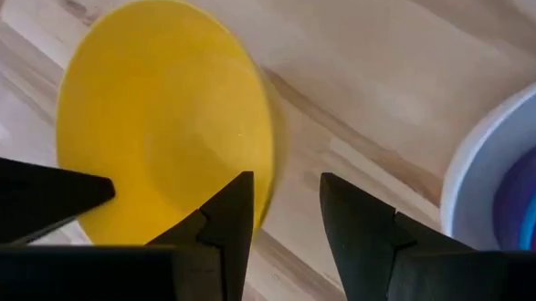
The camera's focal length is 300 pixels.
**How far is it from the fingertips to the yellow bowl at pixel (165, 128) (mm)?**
98

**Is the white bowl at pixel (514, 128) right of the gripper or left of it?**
right

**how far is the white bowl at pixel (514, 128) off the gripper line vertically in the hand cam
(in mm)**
up: 12

